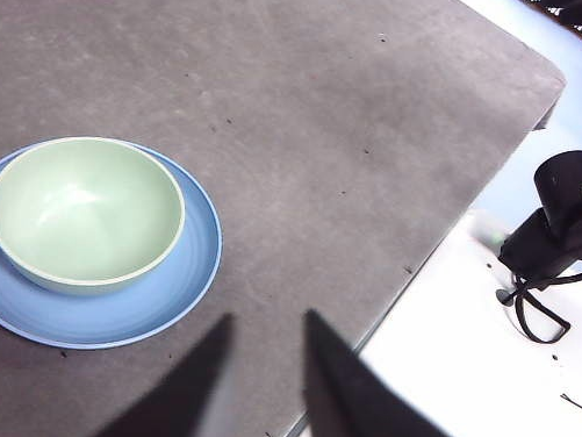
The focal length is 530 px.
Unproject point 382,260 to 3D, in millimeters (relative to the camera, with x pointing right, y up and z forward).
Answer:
(91, -42, 529)

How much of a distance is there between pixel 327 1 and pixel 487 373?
595mm

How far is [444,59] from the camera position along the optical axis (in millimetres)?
826

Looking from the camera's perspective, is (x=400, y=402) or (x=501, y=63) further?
(x=501, y=63)

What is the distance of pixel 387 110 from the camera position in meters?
0.693

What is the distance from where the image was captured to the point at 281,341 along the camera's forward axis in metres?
0.439

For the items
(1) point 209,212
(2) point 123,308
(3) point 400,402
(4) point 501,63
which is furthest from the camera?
(4) point 501,63

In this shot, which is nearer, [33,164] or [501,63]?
[33,164]

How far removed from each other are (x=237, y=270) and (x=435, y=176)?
297 millimetres

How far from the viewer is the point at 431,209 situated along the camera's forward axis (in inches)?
23.63

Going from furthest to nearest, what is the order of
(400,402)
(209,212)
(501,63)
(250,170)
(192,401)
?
(501,63)
(250,170)
(209,212)
(192,401)
(400,402)

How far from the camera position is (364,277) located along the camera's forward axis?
50.8cm

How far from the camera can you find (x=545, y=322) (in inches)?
21.68

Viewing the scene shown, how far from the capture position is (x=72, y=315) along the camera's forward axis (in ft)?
1.280

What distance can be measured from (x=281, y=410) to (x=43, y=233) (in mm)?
232

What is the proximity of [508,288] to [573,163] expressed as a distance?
0.147 m

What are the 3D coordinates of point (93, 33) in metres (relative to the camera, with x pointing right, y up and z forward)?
(-0.228, 0.214, 0.597)

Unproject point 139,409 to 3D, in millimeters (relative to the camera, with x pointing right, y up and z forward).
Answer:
(-25, -32, 89)

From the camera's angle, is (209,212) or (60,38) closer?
(209,212)

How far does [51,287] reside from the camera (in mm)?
378

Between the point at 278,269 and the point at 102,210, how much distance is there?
6.37 inches

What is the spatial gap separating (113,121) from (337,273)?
27.0cm

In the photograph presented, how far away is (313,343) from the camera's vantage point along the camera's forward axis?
12.4cm
